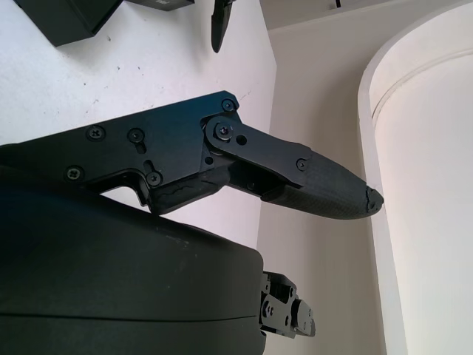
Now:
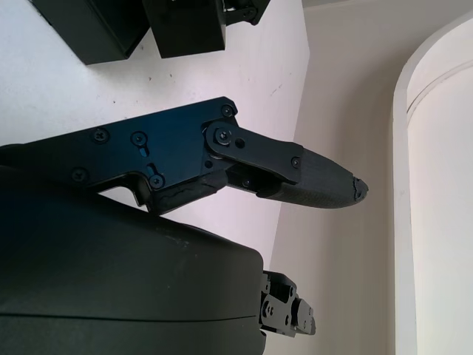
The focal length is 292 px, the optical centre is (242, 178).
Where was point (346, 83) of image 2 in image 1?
[313, 91]
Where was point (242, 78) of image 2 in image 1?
[210, 80]
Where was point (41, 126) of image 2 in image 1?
[11, 96]
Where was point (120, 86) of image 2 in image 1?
[89, 71]
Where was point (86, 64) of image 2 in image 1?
[55, 46]
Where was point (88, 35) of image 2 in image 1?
[55, 13]
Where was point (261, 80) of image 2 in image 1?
[230, 84]
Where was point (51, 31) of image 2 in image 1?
[19, 11]
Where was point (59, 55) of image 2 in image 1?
[28, 34]
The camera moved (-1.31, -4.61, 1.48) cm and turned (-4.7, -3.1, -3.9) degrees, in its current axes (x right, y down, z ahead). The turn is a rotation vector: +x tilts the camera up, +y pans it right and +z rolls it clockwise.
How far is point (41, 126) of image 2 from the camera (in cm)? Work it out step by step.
Same point in image 1: (11, 96)
Lens distortion: small
Without the rotation = (11, 96) rotated by (4.7, 3.1, 3.9) degrees = (36, 58)
Parallax in y = 58 - 126 = -68 px
Pixels from centre = 58 - 178 = -120 px
Depth = (focal length * move down - pixels from centre * move ahead) / parallax = (292 * (-4.61) - (-120) * 1.48) / (-68) = (-1346.12 - (-177.6)) / (-68) = -1168.52 / (-68) = 17.2 cm
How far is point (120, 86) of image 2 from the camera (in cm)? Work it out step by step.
Same point in image 1: (89, 71)
Lens distortion: small
Without the rotation = (89, 71) rotated by (4.7, 3.1, 3.9) degrees = (112, 36)
Parallax in y = 36 - 86 = -50 px
Pixels from centre = 36 - 178 = -142 px
Depth = (focal length * move down - pixels from centre * move ahead) / parallax = (292 * (-4.61) - (-142) * 1.48) / (-50) = (-1346.12 - (-210.16)) / (-50) = -1135.96 / (-50) = 22.7 cm
